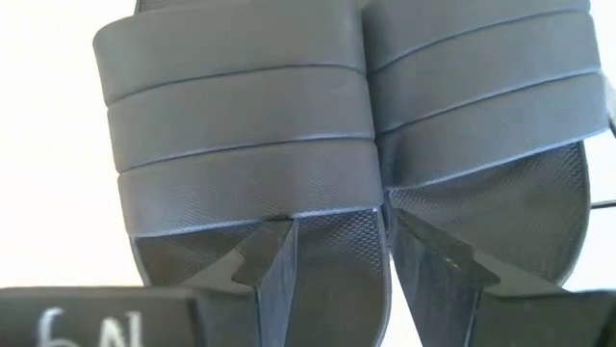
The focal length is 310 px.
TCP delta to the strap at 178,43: 51 mm to the left, 60 mm up, 11 mm forward
